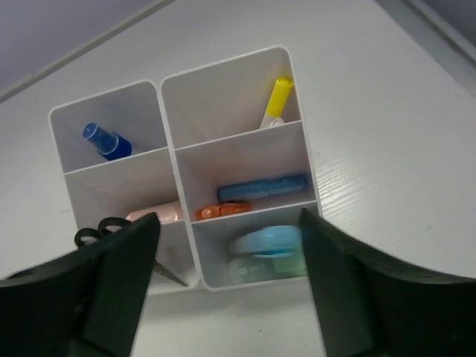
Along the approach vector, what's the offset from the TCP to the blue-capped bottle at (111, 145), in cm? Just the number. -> 9.0
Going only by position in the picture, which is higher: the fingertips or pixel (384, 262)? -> The fingertips.
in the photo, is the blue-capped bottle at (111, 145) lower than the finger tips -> No.
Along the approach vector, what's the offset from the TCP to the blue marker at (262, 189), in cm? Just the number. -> 9.5
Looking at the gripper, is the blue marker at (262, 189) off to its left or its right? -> right
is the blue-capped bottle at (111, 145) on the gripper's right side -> No.
